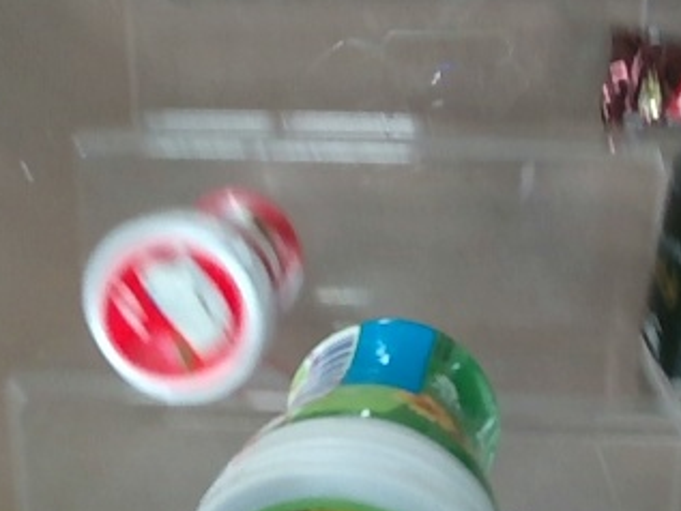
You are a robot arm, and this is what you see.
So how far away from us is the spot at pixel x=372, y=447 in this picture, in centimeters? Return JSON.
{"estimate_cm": 12.7}
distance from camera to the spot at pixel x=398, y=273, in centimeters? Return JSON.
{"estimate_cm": 42.0}
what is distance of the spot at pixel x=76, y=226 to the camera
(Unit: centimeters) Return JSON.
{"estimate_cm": 43.9}
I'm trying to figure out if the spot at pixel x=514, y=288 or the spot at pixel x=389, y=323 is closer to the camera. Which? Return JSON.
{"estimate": "spot at pixel x=389, y=323"}
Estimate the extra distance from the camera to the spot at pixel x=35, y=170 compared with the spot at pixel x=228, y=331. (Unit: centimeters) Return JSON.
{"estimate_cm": 17.7}
